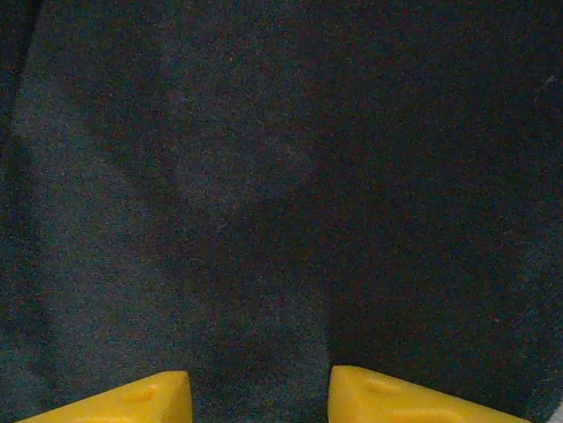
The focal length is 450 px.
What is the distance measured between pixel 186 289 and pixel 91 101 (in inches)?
1.95

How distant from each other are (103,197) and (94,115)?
19mm

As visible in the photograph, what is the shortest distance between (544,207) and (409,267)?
24 millimetres

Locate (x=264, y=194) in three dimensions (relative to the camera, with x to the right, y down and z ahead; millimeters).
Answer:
(-4, -3, 92)

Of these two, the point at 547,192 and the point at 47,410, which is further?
the point at 47,410

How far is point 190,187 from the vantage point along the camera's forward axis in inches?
3.85

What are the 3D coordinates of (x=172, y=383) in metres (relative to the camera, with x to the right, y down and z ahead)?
(-0.020, 0.031, 0.080)

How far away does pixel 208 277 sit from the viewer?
99 mm

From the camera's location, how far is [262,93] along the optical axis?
0.089 meters

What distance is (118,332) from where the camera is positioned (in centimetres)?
10.9

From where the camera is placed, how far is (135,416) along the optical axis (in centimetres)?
6.9

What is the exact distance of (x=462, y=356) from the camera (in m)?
0.083

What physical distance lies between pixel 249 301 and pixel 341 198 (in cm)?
3.0

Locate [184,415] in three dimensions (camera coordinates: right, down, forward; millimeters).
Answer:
(-19, 39, 84)

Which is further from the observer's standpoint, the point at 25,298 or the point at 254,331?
the point at 25,298

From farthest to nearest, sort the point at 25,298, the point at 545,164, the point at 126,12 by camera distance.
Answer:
the point at 25,298, the point at 126,12, the point at 545,164

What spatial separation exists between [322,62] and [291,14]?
1.1 cm

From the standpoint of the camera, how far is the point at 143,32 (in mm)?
96

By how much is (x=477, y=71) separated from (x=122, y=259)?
85mm

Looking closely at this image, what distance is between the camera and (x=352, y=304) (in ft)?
0.289

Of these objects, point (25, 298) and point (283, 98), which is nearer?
point (283, 98)

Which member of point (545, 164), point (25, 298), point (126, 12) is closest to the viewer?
point (545, 164)

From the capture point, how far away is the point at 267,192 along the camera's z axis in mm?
92
